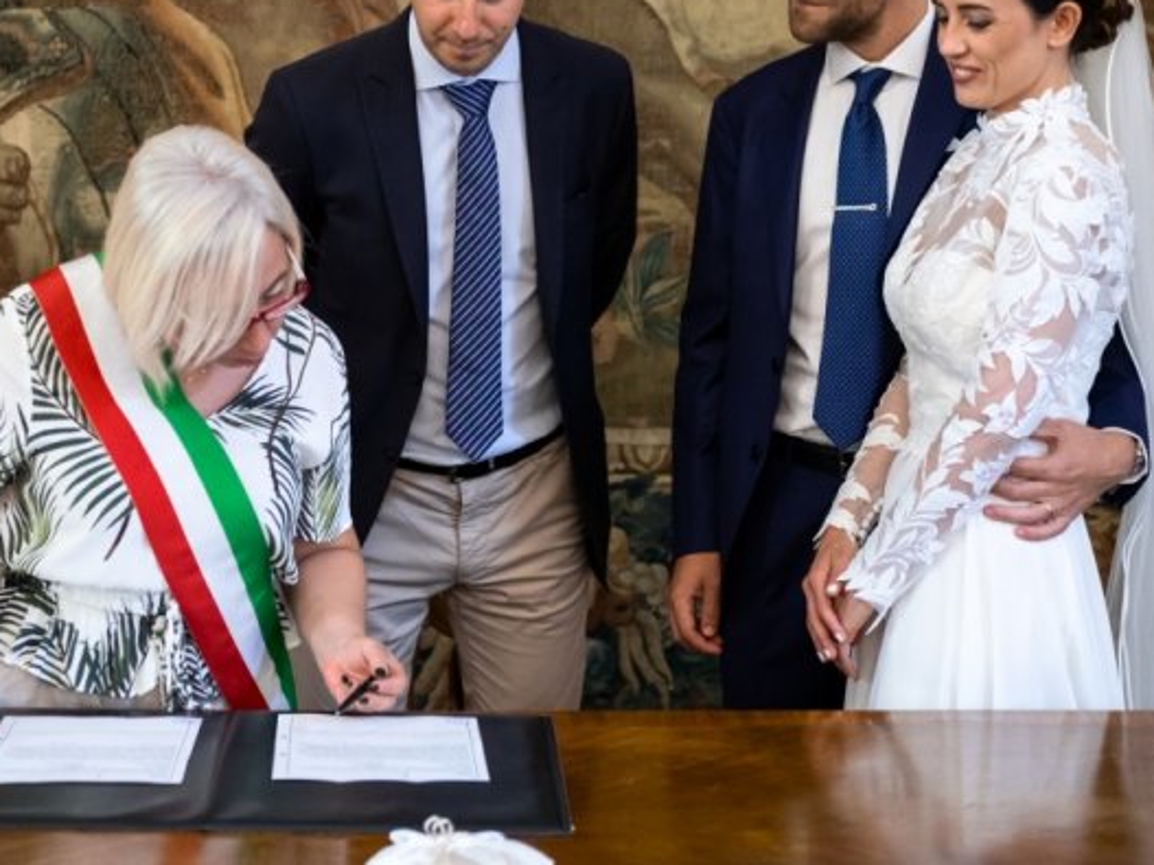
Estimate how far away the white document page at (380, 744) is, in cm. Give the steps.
Edge pixels: (273, 748), (484, 751)
True size ≈ 28.6 cm
Size in the image = √((484 - 273)² + (751 - 748)²) = 211 px
Focal length ≈ 2120 px
Depth = focal length × true size / size in the image = 2120 × 28.6 / 211 = 287.4 cm
